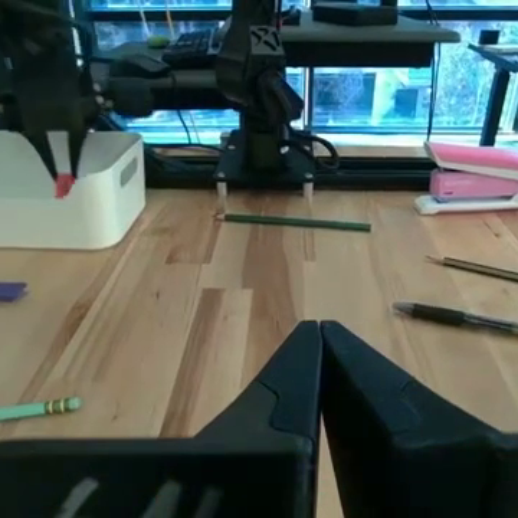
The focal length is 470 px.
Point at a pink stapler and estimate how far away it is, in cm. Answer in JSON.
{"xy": [487, 179], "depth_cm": 52.0}
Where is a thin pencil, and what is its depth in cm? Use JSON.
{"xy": [61, 405], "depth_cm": 29.1}
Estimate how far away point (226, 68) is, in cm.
53.0
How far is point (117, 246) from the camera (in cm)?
47.3
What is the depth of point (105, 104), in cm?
43.7
